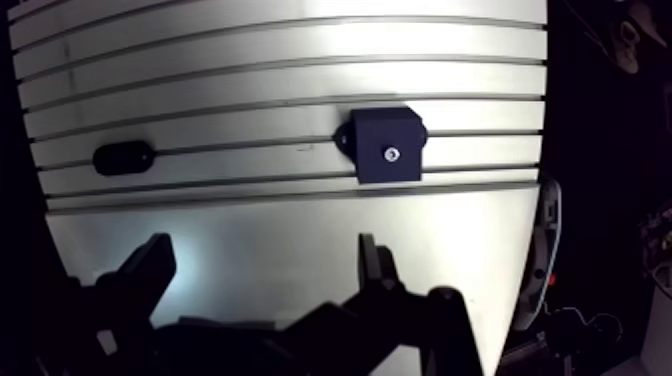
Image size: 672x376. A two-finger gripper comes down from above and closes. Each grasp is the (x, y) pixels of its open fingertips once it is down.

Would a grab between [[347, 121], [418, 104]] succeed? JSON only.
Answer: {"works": true}

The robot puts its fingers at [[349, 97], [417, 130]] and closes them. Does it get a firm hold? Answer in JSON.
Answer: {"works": false, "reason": "finger_hits_object"}

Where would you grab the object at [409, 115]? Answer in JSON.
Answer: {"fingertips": [[348, 116], [423, 119]]}

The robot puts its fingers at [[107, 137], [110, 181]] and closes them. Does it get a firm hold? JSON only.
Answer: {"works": true}

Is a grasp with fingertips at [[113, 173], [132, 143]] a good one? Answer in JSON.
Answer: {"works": false, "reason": "too_narrow"}

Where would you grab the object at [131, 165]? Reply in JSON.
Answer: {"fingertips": [[119, 138], [126, 178]]}

